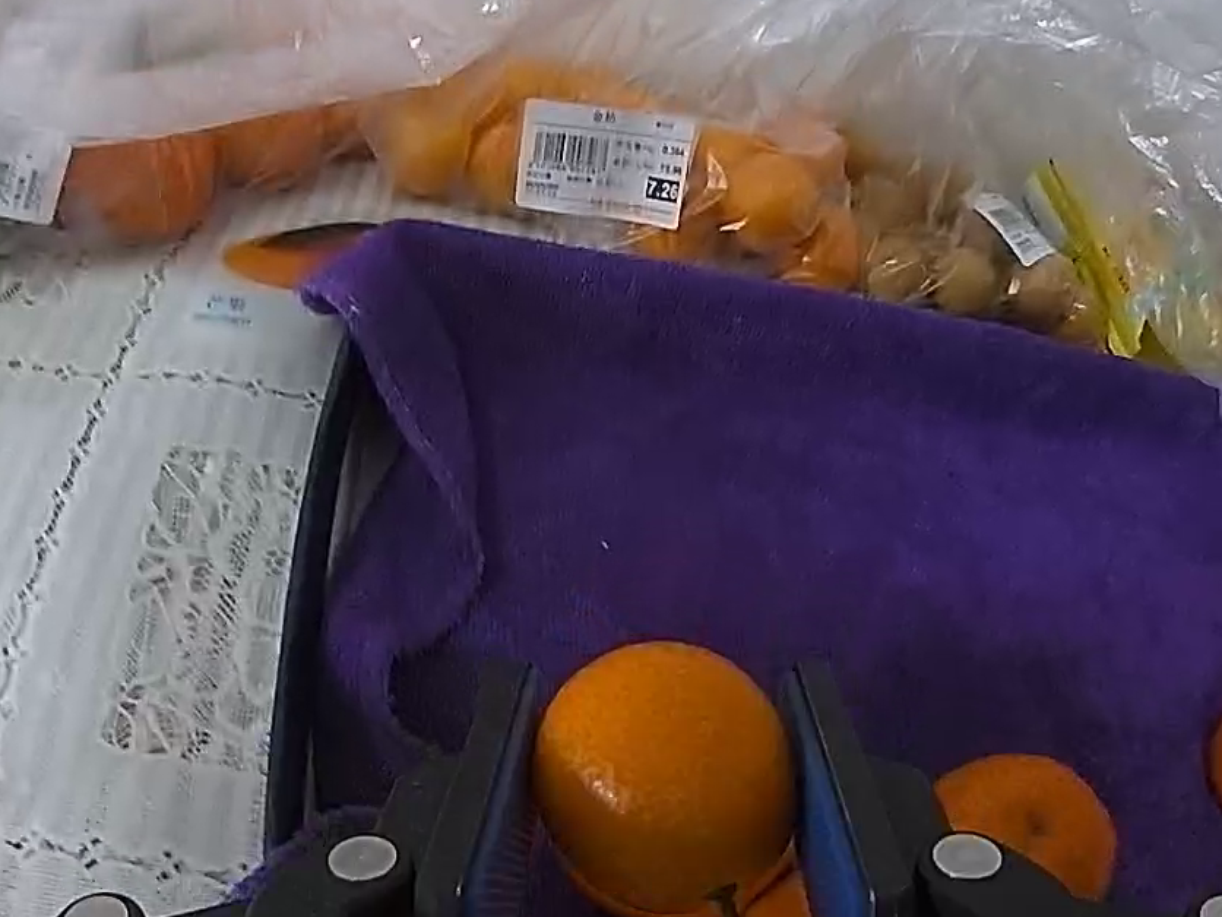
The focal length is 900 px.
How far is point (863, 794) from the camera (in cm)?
8.7
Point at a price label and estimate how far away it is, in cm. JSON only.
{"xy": [604, 154], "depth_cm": 27.7}
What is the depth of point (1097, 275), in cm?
31.6
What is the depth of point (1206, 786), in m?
0.20
